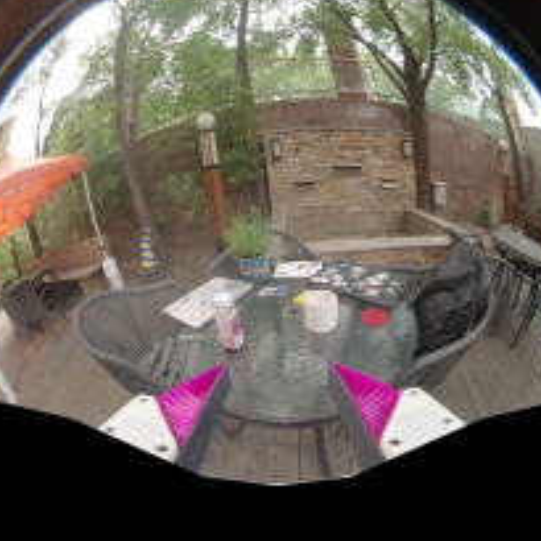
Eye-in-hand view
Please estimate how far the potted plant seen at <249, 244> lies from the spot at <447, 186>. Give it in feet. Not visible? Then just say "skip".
13.5 feet

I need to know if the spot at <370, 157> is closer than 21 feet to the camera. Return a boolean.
true

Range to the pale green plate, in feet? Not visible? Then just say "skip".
skip

